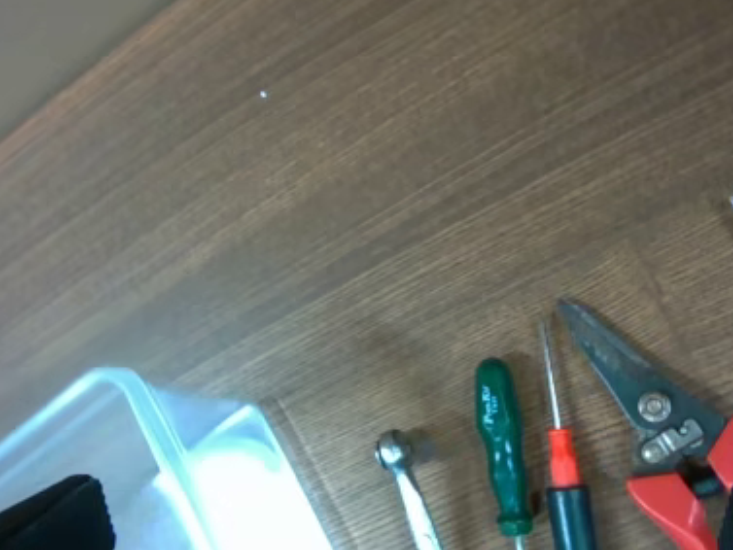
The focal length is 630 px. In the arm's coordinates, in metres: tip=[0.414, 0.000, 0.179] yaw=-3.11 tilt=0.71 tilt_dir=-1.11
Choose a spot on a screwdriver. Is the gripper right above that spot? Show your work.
Screwdriver: at (500, 424)
Spot straight below the gripper: (564, 450)
Error right in the picture ≈ -0.025 m
Error up in the picture ≈ 0.011 m
Picture right, in the arm's axes = (cos(yaw), sin(yaw)) = (cos(-3.11), sin(-3.11)) = (-1.000, -0.032)
Picture up, in the arm's axes = (-sin(yaw), cos(yaw)) = (0.032, -1.000)
Move = error right * picture right + error up * picture up = -0.025 * (-1.000, -0.032) + 0.011 * (0.032, -1.000) = (0.025, -0.010) m
New position = tip + move = (0.414, 0.000) + (0.025, -0.010) = (0.439, -0.010) m
Distance to move = sqrt(0.025^2 + (-0.010)^2) = 0.027 m
Lined up (within 0.02 m)? 0.027 >= 0.02, so no
